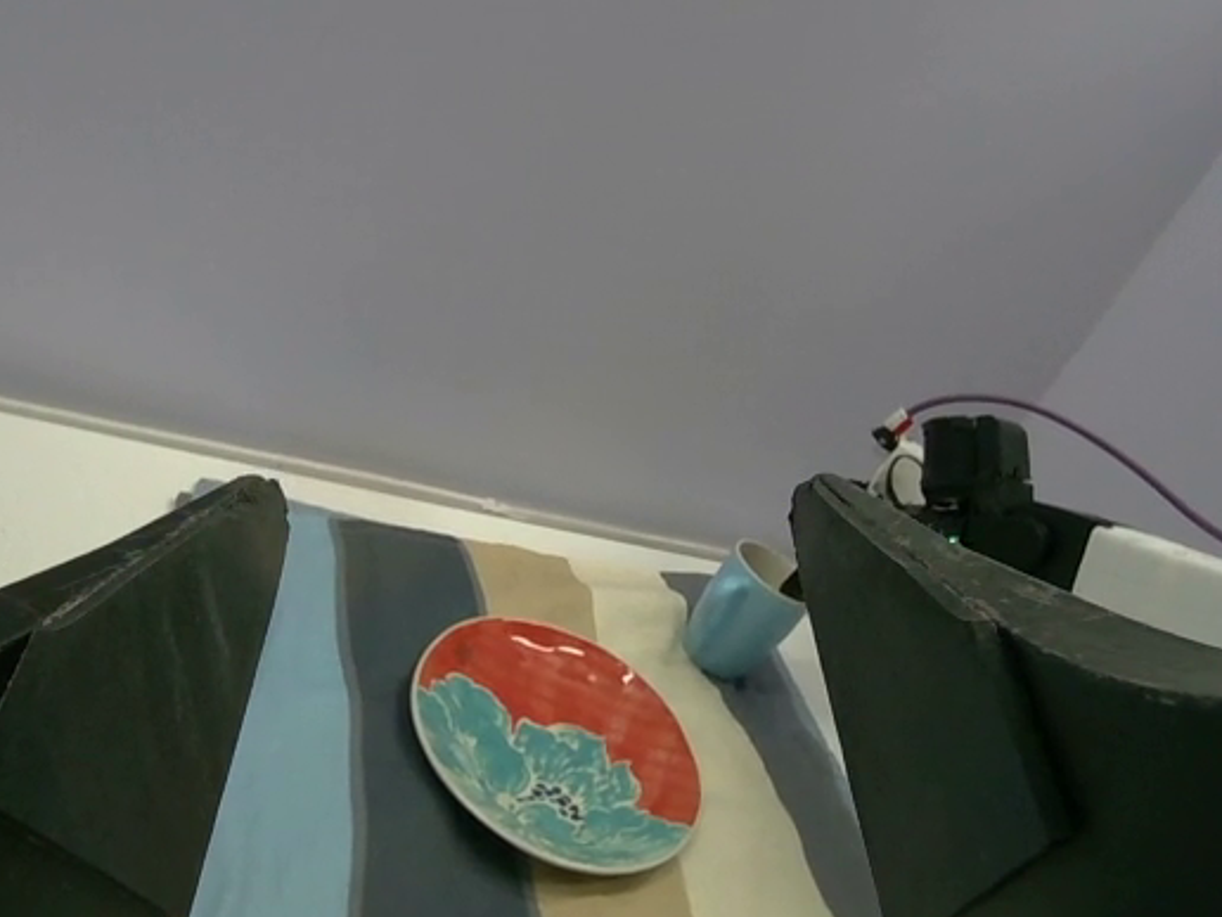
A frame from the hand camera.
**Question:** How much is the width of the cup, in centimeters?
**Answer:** 7.9 cm, roughly.

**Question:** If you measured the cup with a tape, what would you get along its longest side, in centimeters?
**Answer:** About 12.8 cm, I think.

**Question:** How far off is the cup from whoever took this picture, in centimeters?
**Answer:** About 80.1 cm.

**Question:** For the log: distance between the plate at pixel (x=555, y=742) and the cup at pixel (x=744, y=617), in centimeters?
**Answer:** 22.9 cm

